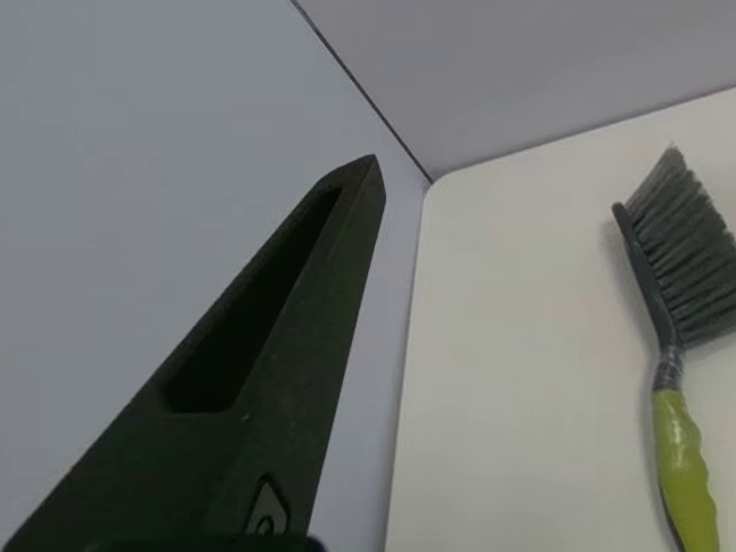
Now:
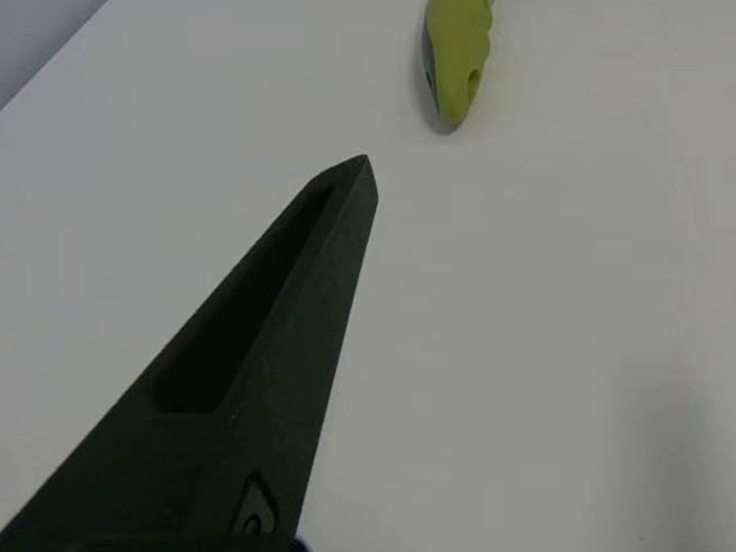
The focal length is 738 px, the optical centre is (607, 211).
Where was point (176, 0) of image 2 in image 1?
[446, 430]
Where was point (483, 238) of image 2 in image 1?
out of view
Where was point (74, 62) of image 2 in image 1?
[405, 522]
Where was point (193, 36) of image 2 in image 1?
[477, 480]
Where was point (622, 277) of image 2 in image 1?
out of view
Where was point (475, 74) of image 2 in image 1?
[714, 537]
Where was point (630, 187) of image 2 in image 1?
out of view
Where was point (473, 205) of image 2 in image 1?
out of view
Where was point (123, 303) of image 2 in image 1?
out of view
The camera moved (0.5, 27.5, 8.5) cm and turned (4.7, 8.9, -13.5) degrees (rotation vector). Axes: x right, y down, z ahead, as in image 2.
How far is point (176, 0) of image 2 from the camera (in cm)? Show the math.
In image 1: (446, 430)
Lens distortion: small
Without the rotation = (446, 430) rotated by (-4.7, -8.9, 13.5) degrees = (256, 449)
Disparity in y = 449 - 0 = 449 px
Pixels from centre = 449 - 211 = 238 px
Depth = (focal length * move down - pixels from centre * move ahead) / disparity = (738 * 27.5 - 238 * 8.5) / 449 = (20295 - 2023) / 449 = 18272 / 449 = 40.7 cm
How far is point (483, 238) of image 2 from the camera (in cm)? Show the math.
In image 1: out of view, so can't triangulate
Depth by eye ≈ 25.5 cm
